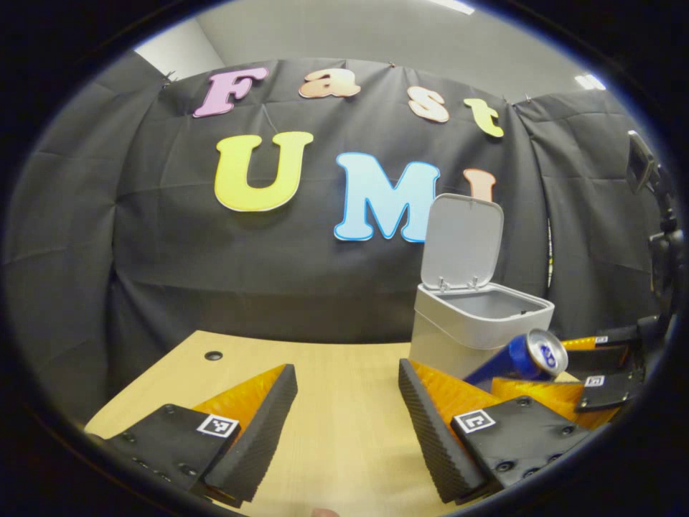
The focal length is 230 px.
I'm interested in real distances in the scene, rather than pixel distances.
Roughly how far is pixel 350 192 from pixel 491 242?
16.51 inches

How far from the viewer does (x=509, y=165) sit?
0.735 meters

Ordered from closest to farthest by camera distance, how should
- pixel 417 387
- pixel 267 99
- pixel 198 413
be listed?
pixel 198 413 < pixel 417 387 < pixel 267 99

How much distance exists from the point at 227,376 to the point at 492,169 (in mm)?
1193

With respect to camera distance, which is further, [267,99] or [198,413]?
[267,99]

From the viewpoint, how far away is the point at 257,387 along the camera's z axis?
3.84 inches

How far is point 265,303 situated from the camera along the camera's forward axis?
2.235 feet

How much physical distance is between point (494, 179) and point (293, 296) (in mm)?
896

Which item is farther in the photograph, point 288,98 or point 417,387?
point 288,98

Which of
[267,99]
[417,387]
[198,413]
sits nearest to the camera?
[198,413]

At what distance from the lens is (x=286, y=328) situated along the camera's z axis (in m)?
0.699

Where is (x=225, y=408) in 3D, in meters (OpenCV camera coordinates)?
(-0.054, 0.077, 0.072)

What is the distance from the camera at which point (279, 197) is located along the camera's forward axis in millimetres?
657

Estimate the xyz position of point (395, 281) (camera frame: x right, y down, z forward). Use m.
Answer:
(0.162, 0.084, 0.716)

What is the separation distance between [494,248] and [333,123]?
640 mm

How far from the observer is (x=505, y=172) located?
0.733 meters

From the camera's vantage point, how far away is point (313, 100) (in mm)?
624

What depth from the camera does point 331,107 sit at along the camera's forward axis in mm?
632

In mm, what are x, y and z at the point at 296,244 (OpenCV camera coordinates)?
(-142, -48, 673)

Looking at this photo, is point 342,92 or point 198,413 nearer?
point 198,413

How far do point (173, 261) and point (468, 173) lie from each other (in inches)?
42.89

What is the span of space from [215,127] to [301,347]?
913 mm

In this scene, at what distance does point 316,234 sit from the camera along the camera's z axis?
67.7cm
